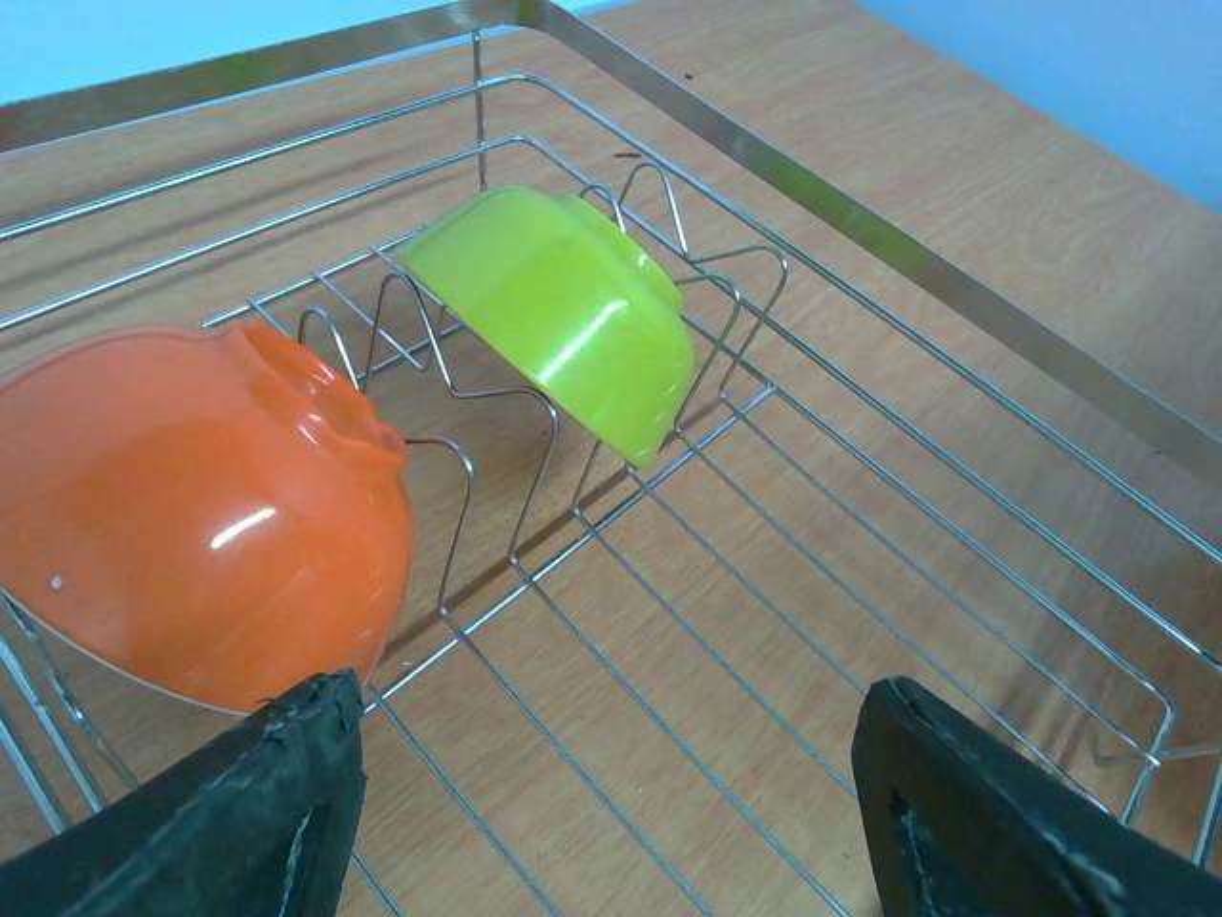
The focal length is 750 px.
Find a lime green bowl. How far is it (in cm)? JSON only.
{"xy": [537, 272], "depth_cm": 21.8}
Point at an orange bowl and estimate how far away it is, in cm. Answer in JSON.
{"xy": [205, 516], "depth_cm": 15.8}
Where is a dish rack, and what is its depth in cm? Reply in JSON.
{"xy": [669, 635], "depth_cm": 28.0}
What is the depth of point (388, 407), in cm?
31.8
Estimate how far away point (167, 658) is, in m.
0.154
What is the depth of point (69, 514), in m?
0.147
